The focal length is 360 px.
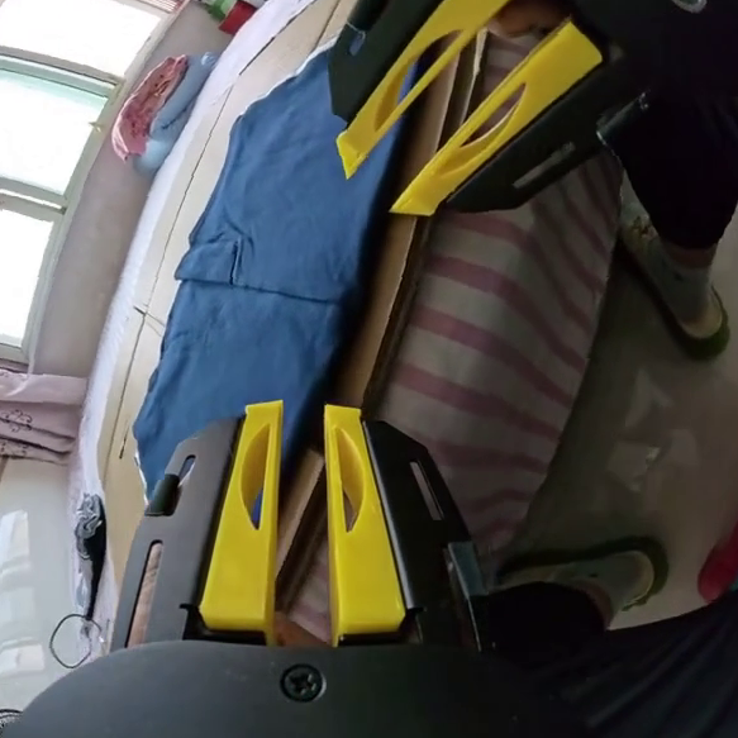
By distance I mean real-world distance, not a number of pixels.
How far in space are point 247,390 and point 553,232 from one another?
0.39 m

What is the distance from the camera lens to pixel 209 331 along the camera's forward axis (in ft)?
1.59

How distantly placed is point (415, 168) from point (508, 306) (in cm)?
14.9

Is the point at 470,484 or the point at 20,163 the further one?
the point at 20,163

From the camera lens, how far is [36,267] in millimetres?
2360

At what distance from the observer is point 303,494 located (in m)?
0.29

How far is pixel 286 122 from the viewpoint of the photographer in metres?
0.47

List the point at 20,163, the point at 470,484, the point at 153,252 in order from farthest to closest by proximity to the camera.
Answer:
the point at 20,163 > the point at 153,252 > the point at 470,484

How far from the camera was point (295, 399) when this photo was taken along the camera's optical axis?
30.7cm

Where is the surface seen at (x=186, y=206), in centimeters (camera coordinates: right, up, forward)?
(-56.2, 54.6, 99.8)

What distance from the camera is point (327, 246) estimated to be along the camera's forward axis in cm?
32.9

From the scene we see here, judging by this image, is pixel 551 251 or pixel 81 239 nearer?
pixel 551 251

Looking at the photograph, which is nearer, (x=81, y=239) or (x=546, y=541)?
(x=546, y=541)

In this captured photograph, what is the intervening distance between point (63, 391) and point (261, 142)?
308.6cm

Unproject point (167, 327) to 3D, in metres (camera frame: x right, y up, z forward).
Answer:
(-0.384, 0.090, 0.615)

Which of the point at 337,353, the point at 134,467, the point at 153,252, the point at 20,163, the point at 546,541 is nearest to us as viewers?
the point at 337,353

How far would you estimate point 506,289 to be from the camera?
330 millimetres

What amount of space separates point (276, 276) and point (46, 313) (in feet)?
10.86

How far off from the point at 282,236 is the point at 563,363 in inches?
16.00

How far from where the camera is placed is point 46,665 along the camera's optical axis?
2.646ft

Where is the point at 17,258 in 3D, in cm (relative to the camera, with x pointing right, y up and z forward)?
(-325.5, 120.6, 222.1)

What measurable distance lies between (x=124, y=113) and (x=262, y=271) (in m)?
2.84

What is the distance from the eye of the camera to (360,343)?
30.1 cm
